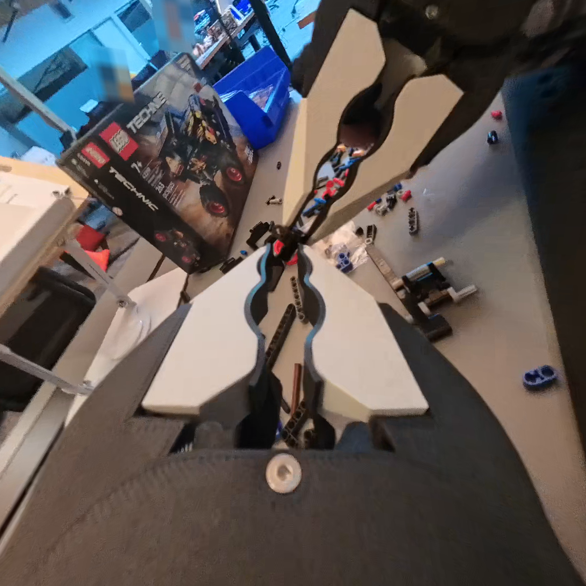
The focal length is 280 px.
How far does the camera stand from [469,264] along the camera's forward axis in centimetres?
20.6

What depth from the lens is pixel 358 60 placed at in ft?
0.40

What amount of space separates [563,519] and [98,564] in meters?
0.18

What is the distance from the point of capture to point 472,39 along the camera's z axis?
118mm

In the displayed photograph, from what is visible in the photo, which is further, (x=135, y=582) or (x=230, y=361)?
(x=230, y=361)

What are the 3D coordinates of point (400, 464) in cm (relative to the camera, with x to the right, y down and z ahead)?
(1.9, 3.0, 5.3)

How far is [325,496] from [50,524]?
0.04 meters

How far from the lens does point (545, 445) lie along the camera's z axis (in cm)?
14.2

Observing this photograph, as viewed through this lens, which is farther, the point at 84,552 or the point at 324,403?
the point at 324,403

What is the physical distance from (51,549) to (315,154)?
145 mm

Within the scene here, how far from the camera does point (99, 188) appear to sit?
0.30m

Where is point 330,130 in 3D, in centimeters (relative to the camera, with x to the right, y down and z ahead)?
(1.8, -7.8, 13.0)

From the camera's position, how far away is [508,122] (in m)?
0.25

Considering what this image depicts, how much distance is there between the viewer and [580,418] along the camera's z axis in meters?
0.13

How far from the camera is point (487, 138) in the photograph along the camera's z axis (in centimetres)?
25.0

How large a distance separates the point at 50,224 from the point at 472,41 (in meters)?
0.40

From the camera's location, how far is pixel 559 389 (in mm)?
149

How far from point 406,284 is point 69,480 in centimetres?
20.5

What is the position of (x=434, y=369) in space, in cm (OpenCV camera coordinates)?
(3.6, 1.9, 7.4)

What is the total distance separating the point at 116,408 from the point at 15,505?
474 mm

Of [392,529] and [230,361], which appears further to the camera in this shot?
[230,361]
